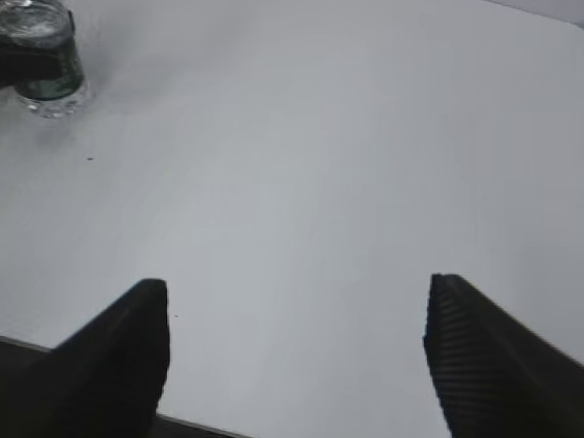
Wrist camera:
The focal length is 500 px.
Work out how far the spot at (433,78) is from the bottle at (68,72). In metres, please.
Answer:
0.379 m
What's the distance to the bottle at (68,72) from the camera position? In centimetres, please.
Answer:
43.4 cm
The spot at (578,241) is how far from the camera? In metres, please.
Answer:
0.474 m
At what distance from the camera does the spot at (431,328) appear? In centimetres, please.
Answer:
11.7 cm
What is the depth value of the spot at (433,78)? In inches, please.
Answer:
22.6 in
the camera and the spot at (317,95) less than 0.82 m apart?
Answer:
yes
